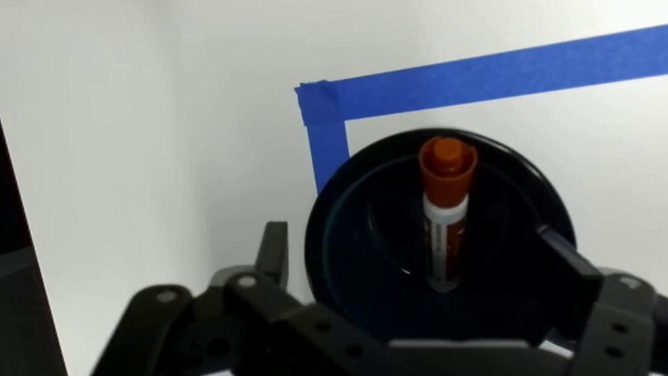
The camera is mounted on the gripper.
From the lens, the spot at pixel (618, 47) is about 23 cm away.
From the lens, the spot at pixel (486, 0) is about 24 cm away.
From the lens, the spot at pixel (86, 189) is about 33 cm away.
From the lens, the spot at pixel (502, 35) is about 24 cm away.
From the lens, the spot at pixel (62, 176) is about 33 cm away.
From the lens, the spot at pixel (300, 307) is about 10 cm away.
